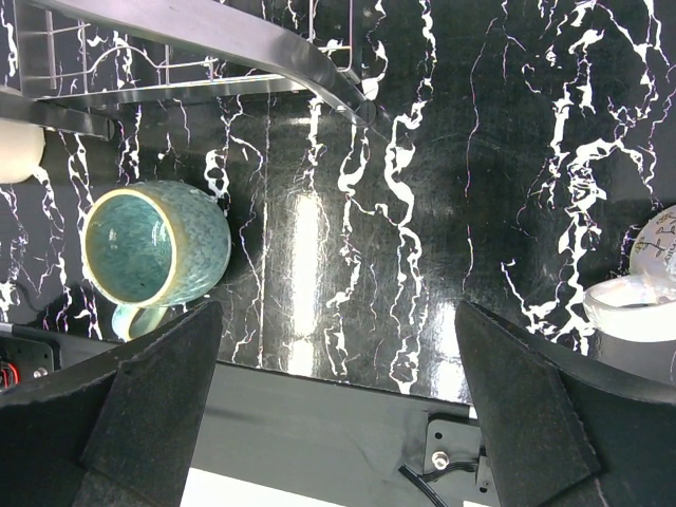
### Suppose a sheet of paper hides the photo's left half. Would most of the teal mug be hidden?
yes

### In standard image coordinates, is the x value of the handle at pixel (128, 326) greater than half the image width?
no

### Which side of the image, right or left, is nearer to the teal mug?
left

